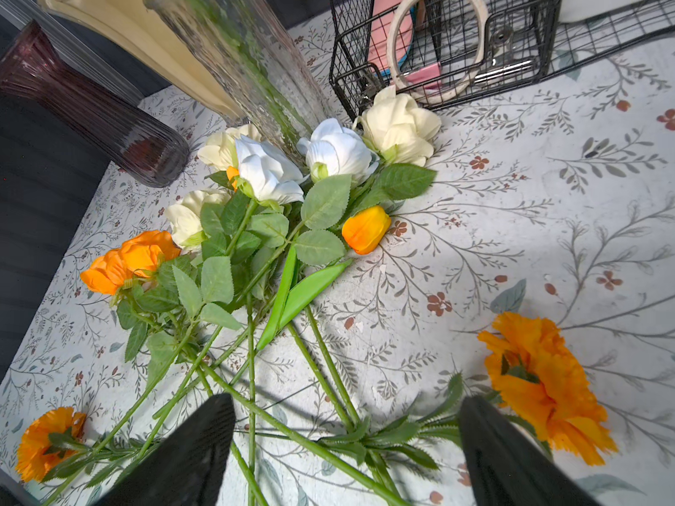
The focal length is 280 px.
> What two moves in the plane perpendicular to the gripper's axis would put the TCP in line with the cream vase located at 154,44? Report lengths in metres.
left by 0.200; up by 0.131
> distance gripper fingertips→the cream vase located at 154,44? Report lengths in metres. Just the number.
0.367
